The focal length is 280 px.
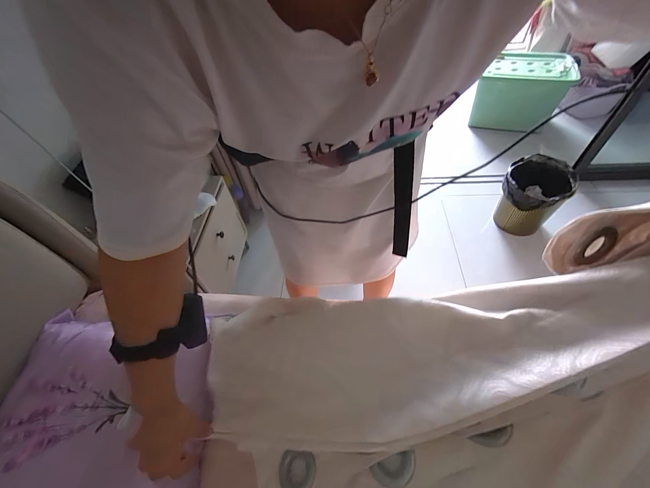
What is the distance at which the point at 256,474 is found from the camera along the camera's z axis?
493mm

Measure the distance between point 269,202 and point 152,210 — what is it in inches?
12.86

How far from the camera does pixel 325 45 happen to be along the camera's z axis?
187mm

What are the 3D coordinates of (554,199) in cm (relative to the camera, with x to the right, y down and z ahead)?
(87.7, -17.1, 107.8)

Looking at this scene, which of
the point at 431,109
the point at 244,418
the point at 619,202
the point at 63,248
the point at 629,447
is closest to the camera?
the point at 431,109

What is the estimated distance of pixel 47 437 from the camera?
1.583 ft

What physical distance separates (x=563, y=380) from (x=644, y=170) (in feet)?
5.41

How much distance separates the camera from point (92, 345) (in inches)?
22.84

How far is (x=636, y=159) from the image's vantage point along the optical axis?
1368 millimetres

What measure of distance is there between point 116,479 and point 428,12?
726 millimetres

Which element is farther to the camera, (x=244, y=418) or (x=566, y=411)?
(x=244, y=418)

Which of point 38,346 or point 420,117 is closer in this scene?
point 420,117

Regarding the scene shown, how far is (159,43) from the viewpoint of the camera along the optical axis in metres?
0.17

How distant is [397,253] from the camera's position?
628mm

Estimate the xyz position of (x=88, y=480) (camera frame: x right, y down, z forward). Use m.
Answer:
(-0.379, 0.378, 0.452)

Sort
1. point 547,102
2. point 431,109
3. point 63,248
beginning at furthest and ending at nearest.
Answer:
point 547,102
point 63,248
point 431,109

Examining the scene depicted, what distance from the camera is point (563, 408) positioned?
0.41 m

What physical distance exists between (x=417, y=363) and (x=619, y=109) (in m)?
1.55

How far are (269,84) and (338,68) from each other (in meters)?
0.05

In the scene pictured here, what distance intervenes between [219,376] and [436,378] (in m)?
0.39

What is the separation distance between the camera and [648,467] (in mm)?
365

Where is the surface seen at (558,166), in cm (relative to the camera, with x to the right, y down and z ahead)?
(99.1, -32.9, 120.1)

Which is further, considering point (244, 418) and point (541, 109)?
point (541, 109)
